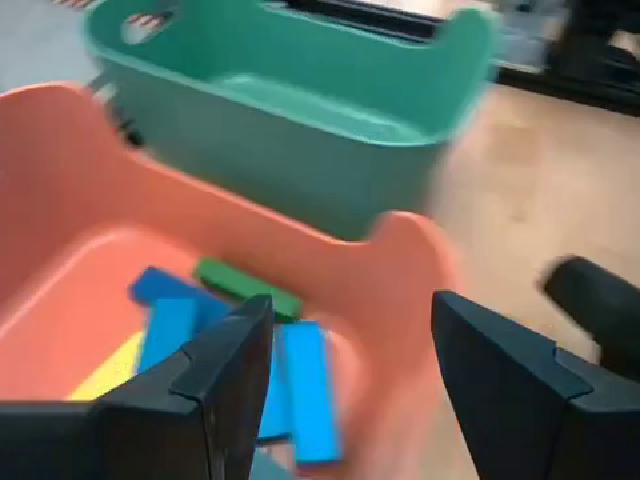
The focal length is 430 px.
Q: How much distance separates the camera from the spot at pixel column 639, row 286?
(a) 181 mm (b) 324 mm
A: (b)
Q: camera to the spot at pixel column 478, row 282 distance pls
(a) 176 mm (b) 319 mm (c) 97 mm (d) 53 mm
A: (b)
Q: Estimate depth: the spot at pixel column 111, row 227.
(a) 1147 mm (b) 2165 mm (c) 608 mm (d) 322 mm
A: (d)
